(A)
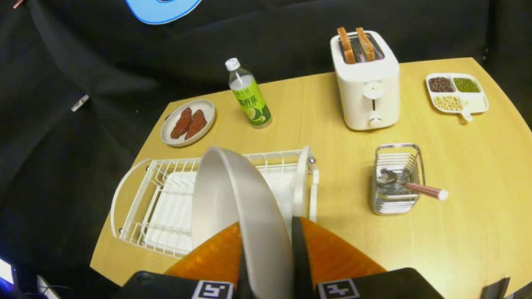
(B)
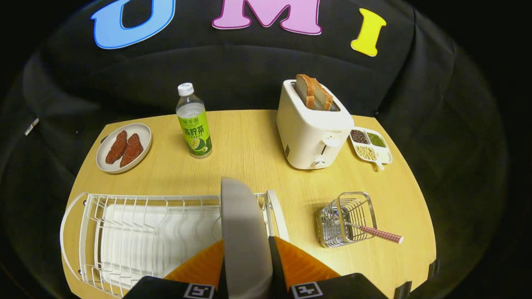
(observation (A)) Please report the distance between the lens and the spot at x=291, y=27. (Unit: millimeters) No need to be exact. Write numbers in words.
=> six hundred four millimetres
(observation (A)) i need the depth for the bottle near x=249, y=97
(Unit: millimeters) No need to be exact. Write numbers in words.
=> five hundred eleven millimetres
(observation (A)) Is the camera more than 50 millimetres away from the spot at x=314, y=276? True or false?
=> true
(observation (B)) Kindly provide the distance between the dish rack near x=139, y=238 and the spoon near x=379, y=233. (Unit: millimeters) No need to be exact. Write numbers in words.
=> four hundred twenty-seven millimetres
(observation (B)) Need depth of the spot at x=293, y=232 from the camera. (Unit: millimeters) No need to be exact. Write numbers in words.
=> three hundred seven millimetres
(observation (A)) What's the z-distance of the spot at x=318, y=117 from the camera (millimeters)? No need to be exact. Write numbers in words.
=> five hundred sixty-two millimetres
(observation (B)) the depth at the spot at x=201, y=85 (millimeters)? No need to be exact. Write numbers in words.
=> five hundred eighteen millimetres
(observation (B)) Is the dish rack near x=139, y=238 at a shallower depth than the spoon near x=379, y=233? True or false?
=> false
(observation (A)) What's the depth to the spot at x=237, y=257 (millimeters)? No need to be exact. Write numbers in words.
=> ninety-eight millimetres
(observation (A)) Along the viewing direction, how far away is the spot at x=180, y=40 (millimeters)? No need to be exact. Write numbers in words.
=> six hundred forty-five millimetres
